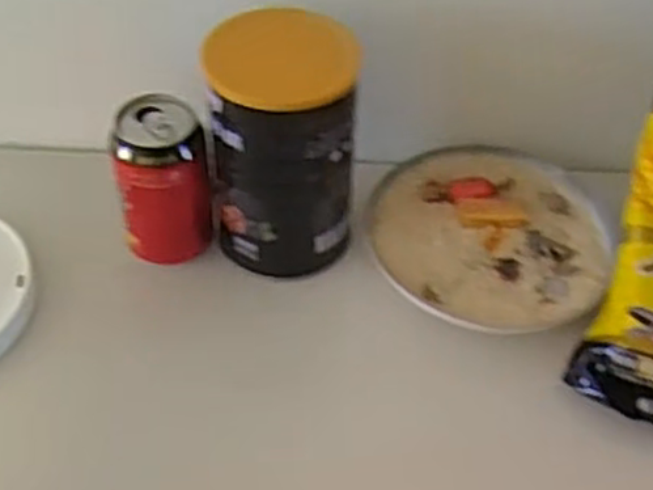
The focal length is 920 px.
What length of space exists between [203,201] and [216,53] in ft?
0.361

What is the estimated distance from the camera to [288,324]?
63.7cm

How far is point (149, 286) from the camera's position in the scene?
2.110 ft

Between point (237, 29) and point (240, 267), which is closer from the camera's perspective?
point (237, 29)

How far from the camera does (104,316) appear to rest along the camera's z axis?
621 mm

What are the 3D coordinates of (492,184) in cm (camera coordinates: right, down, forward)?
(12.4, -4.5, 68.5)

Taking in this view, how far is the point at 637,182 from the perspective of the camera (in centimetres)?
61.2

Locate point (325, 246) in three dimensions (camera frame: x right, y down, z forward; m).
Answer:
(-0.001, 0.001, 0.646)

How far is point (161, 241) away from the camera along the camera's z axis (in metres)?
0.638

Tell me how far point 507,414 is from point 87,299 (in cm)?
29.5

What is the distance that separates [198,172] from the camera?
0.617 meters

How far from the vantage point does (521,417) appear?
615mm

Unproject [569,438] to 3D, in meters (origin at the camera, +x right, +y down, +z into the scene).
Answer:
(0.162, 0.129, 0.611)

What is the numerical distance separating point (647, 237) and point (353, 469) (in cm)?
25.0

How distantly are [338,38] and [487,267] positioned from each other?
0.187m

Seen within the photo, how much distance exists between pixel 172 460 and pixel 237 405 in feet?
0.182

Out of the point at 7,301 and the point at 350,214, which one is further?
the point at 350,214

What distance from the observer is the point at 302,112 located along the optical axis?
0.577m

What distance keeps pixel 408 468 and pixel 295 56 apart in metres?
0.285

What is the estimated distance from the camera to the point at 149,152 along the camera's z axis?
590mm
